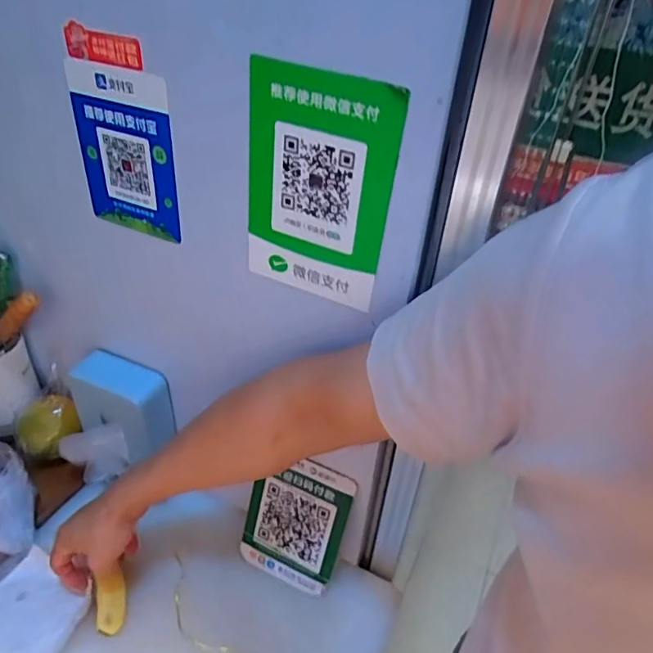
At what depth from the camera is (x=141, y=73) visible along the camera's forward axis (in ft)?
1.454

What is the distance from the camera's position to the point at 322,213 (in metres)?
0.425

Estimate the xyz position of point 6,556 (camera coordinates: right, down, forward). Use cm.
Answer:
(-38.3, 27.6, 63.1)

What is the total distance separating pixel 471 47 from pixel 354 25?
0.115 metres

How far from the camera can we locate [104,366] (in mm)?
632

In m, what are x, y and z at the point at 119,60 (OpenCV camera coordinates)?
(-0.178, -0.228, 0.452)

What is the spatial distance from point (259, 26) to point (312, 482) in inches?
17.55

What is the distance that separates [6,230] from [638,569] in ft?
2.502

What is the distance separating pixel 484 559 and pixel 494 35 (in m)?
1.624

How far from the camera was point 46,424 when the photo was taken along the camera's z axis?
27.79 inches

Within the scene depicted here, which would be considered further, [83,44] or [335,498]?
[335,498]

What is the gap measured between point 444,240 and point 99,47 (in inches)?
13.32

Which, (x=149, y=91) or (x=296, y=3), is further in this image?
(x=149, y=91)

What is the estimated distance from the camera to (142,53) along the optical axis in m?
0.427

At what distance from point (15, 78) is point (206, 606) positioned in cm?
61.7

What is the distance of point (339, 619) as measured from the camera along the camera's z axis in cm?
61.3

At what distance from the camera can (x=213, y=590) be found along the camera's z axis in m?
0.623

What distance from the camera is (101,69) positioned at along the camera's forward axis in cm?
46.3

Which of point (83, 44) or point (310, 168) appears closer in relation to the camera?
point (310, 168)

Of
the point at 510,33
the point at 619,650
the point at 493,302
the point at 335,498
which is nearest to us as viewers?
the point at 619,650

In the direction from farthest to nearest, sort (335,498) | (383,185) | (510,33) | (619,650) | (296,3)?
(335,498), (383,185), (296,3), (510,33), (619,650)

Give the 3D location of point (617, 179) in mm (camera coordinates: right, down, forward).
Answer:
(132, -67, 240)

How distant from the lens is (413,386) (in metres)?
0.330
